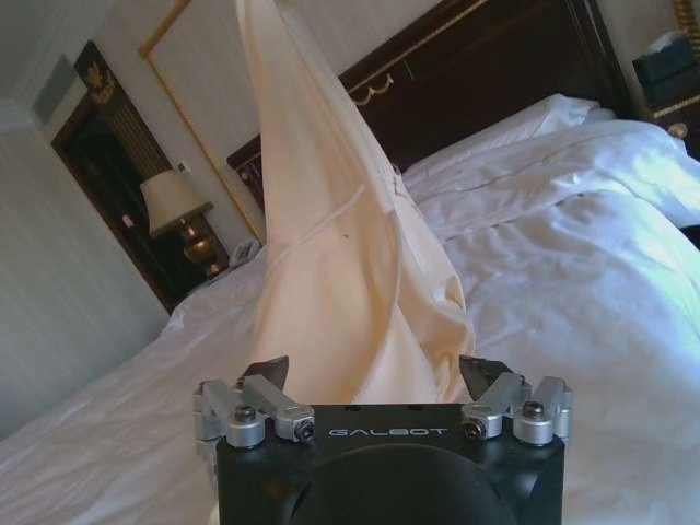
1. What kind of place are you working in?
A hotel-style bedroom
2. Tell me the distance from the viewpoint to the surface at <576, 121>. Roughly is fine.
roughly 1.4 m
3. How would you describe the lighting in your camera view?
The lighting is soft and rather dim, with brighter light falling on the right side.
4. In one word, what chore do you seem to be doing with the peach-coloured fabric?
Folding
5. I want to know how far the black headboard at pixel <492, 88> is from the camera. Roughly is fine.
roughly 1.7 m
